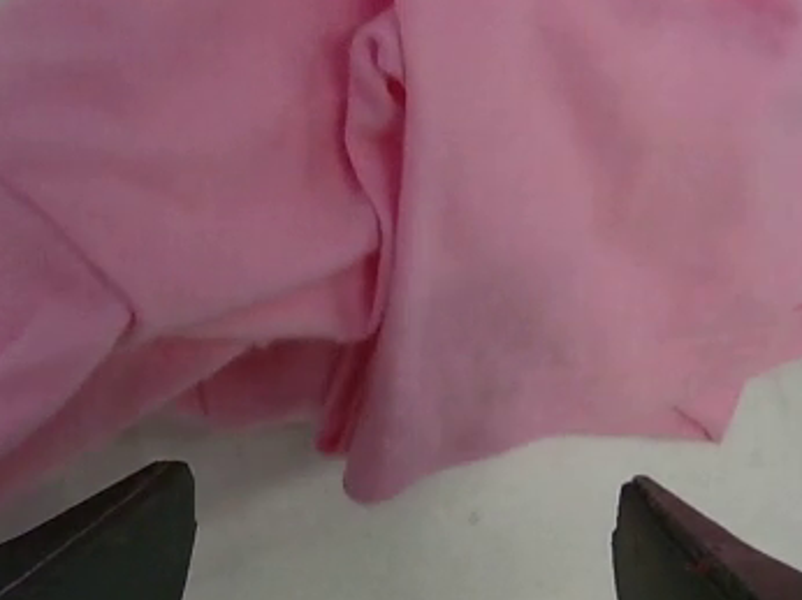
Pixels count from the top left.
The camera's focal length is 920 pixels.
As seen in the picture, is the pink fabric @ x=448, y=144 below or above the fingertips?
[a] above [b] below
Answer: a
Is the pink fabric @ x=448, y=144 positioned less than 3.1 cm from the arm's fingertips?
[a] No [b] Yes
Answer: a
